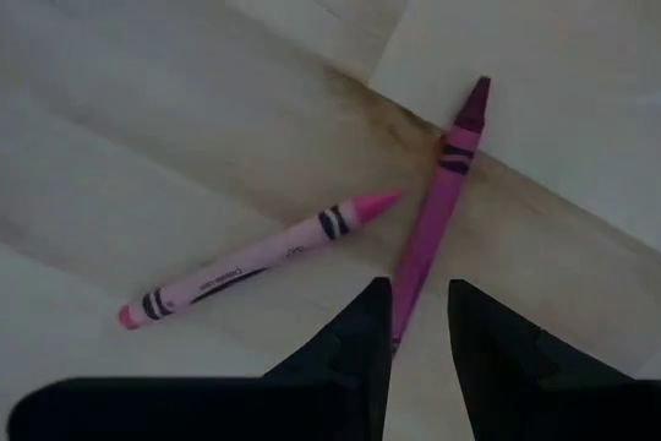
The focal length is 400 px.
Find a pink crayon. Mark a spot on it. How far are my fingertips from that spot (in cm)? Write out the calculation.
Where the fingertips would meet: pixel (423, 291), depth: about 10.9 cm
Pink crayon: pixel (252, 261), depth: about 11.6 cm
Forward = object depth - fingertip depth = 11.6 - 10.9 = 0.7 cm
Right of the fingertips: about -4.9 cm
Down from the fingertips: about -0.7 cm
Distance = sqrt(forward^2 + right^2 + down^2) = sqrt(0.7^2 + (-4.9)^2 + (-0.7)^2) = 5.0 cm
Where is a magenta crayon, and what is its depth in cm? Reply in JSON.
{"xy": [433, 221], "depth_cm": 11.4}
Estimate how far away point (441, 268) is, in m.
0.12
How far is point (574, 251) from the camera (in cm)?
12.1
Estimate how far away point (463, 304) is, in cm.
8.8
